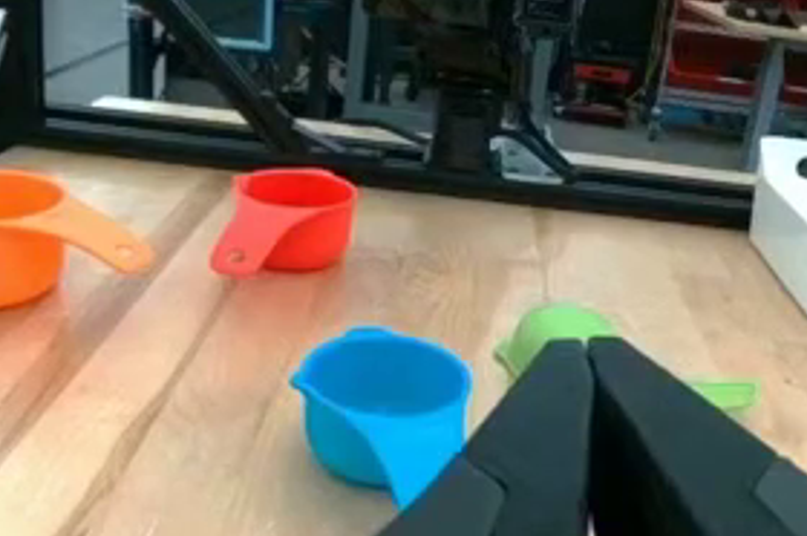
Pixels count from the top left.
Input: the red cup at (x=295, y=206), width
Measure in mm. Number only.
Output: 75
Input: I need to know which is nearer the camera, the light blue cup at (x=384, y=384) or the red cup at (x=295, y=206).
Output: light blue cup
